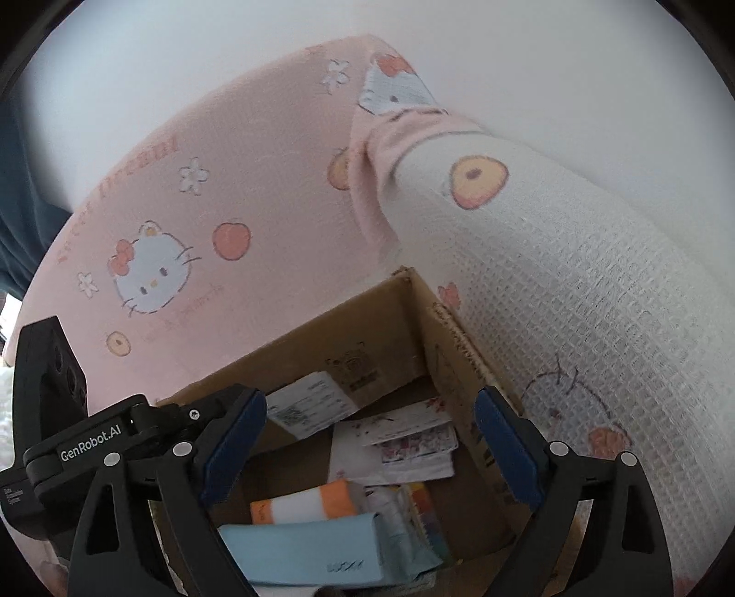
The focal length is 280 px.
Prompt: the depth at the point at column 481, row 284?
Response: 22.2 cm

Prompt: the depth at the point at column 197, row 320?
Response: 44.6 cm

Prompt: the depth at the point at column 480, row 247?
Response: 20.4 cm

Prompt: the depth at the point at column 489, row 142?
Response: 22.0 cm

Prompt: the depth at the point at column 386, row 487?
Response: 23.5 cm

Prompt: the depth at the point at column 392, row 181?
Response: 29.7 cm

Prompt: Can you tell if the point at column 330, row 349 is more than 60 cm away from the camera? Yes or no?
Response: No

